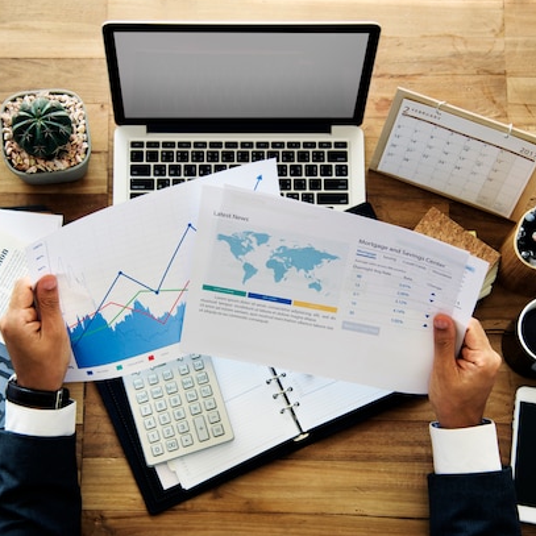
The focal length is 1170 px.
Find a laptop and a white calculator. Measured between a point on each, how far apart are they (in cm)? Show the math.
Laptop: pixel (240, 104), depth: about 135.4 cm
White calculator: pixel (178, 408), depth: about 133.8 cm
Gap across the image: about 35.8 cm
Depth gap = 135.4 - 133.8 = 1.6 cm
Straight-line distance = sqrt(gap across the image^2 + depth gap^2) = sqrt(35.8^2 + 1.6^2) = 35.8 cm
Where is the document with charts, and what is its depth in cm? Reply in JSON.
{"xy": [323, 290], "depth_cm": 129.3}
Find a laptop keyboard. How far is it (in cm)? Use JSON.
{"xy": [214, 157], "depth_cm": 137.5}
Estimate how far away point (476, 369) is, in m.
1.275
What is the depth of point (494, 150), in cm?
131.6
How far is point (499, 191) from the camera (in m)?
1.357
